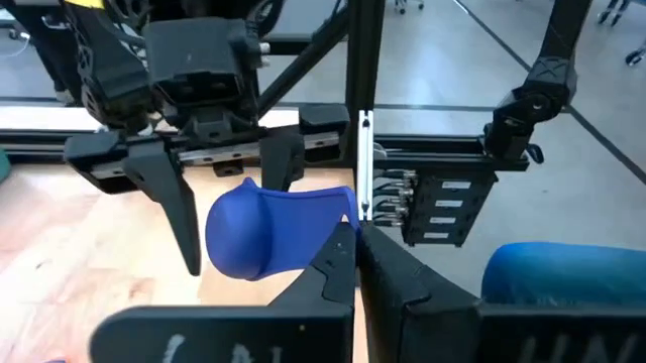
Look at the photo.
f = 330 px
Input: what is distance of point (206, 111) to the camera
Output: 21.0 centimetres
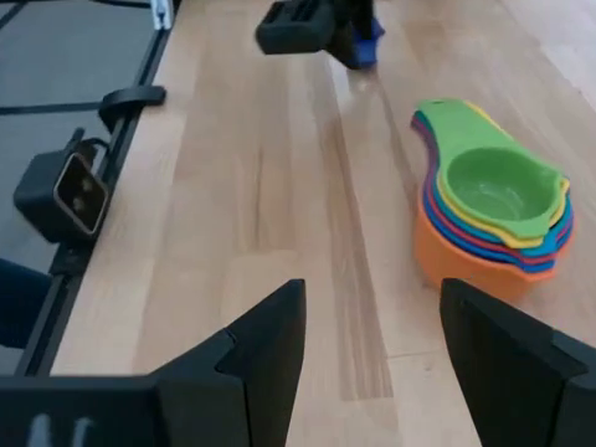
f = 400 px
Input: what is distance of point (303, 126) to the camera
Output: 36.2 centimetres
